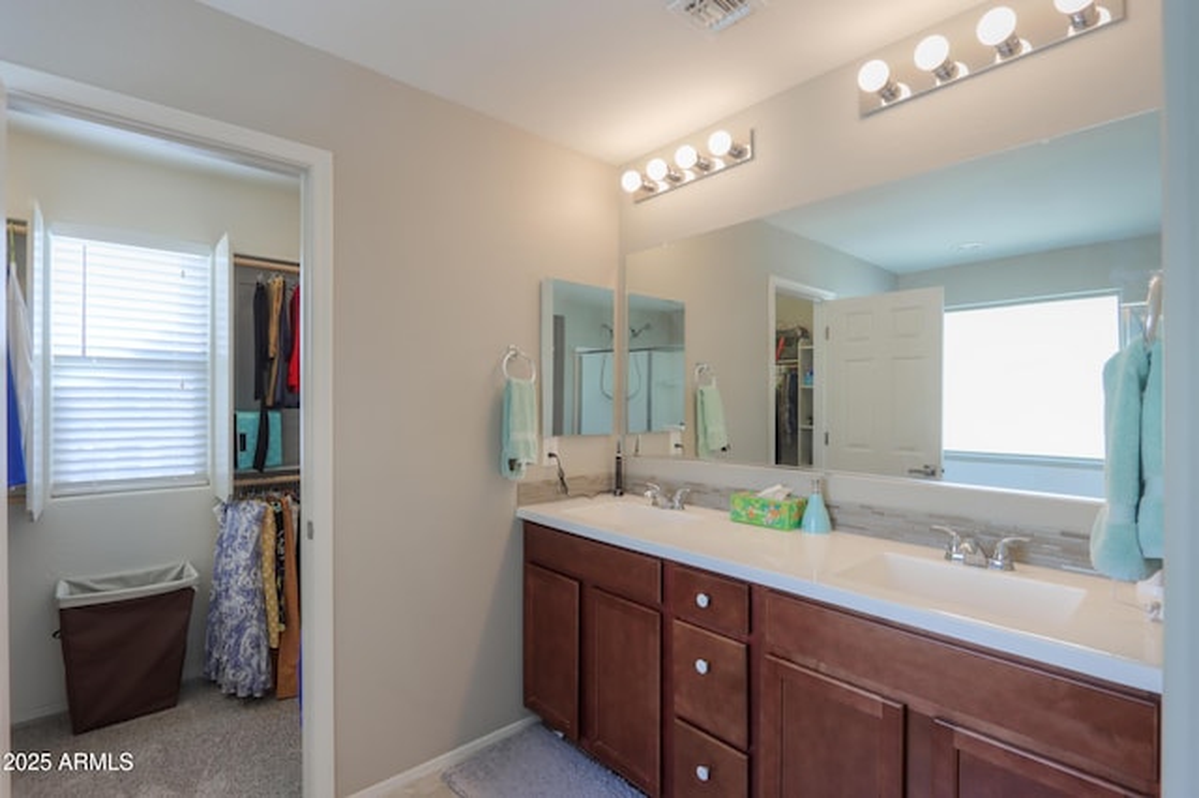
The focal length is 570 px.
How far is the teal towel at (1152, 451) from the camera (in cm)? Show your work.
Edges: (1151, 344), (1151, 559)
Physical size ~ 39.2 cm
Apparent size = 559 - 344 = 215 px
Distance from the camera = focal length * physical size / apparent size = 570 * 39.2 / 215 = 103.9 cm
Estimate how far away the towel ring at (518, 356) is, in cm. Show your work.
Edges: (516, 346), (516, 379)
Physical size ~ 13.4 cm
Apparent size = 379 - 346 = 33 px
Distance from the camera = focal length * physical size / apparent size = 570 * 13.4 / 33 = 231.5 cm
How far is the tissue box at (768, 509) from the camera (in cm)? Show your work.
Edges: (730, 508), (803, 514)
Physical size ~ 26.0 cm
Apparent size = sqrt((803 - 730)**2 + (514 - 508)**2) = 73 px
Distance from the camera = focal length * physical size / apparent size = 570 * 26.0 / 73 = 203.0 cm
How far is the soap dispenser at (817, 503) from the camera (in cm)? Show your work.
Edges: (817, 478), (817, 534)
Physical size ~ 19.0 cm
Apparent size = 534 - 478 = 56 px
Distance from the camera = focal length * physical size / apparent size = 570 * 19.0 / 56 = 193.4 cm
